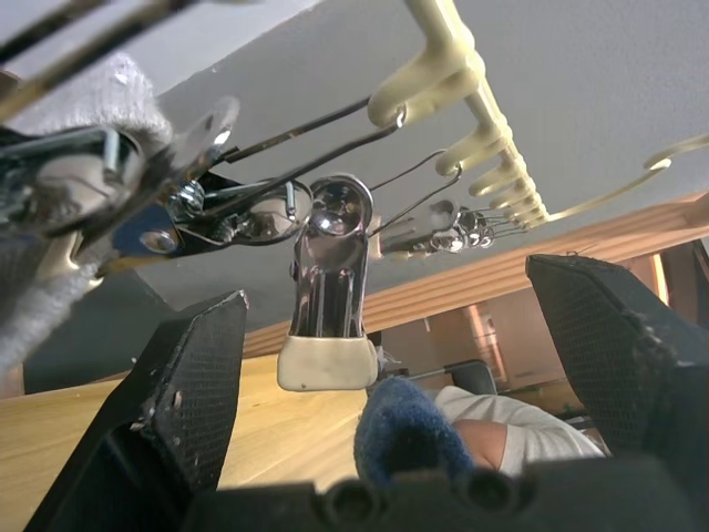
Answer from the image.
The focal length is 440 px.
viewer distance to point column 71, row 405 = 23.6 cm
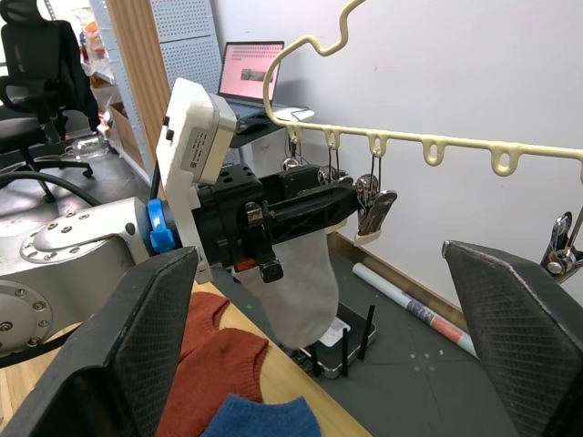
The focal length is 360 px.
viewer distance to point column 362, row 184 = 21.2 cm
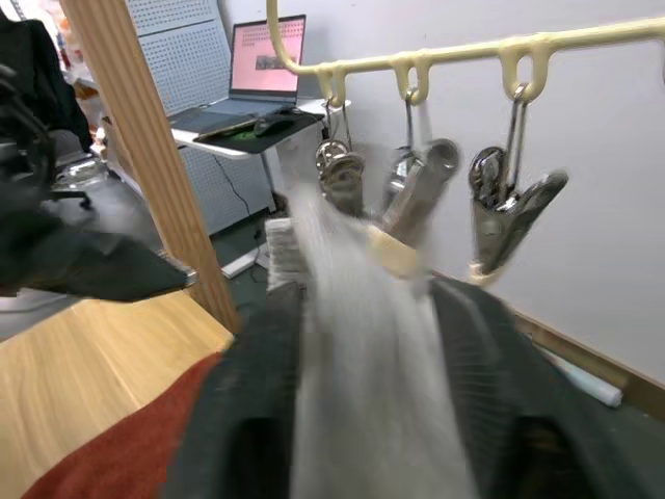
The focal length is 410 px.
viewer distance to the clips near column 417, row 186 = 12.1 cm
